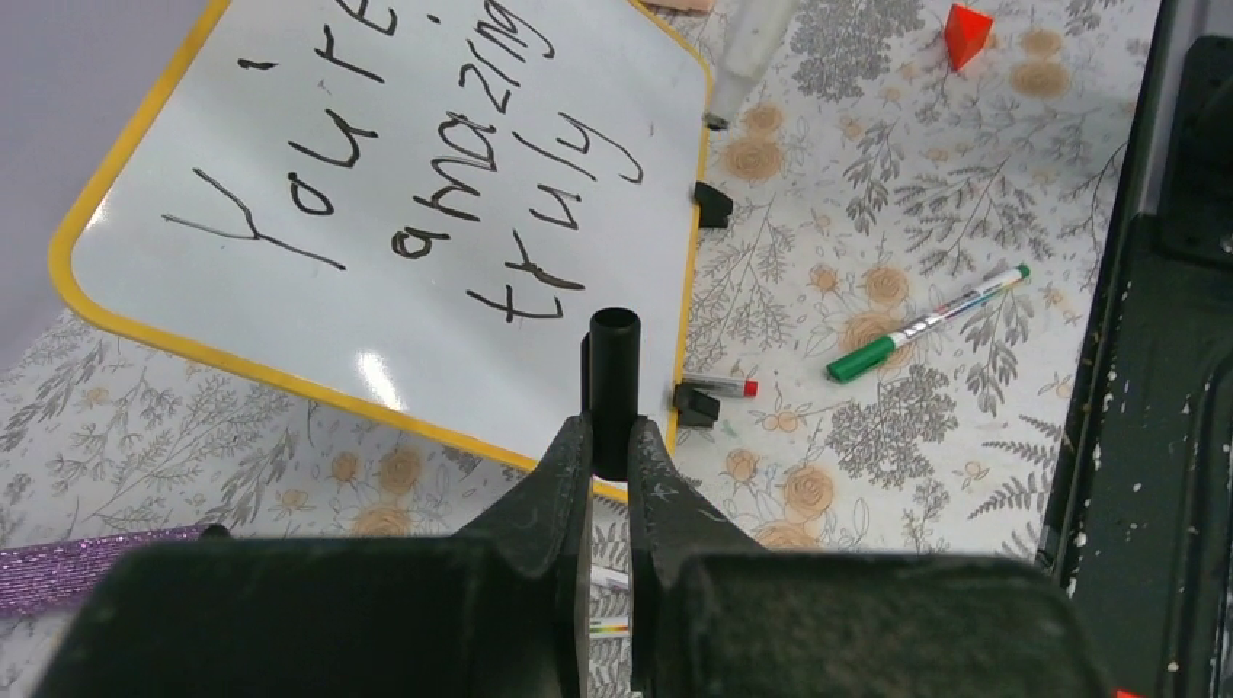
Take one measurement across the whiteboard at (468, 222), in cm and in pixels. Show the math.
Real span ~ 30.5 cm
Opposite edges: (89, 183), (695, 246)
Apparent span = sqrt((695 - 89)**2 + (246 - 183)**2) = 609 px
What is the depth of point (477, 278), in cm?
30.4
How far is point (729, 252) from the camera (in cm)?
43.3
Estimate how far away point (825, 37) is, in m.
0.517
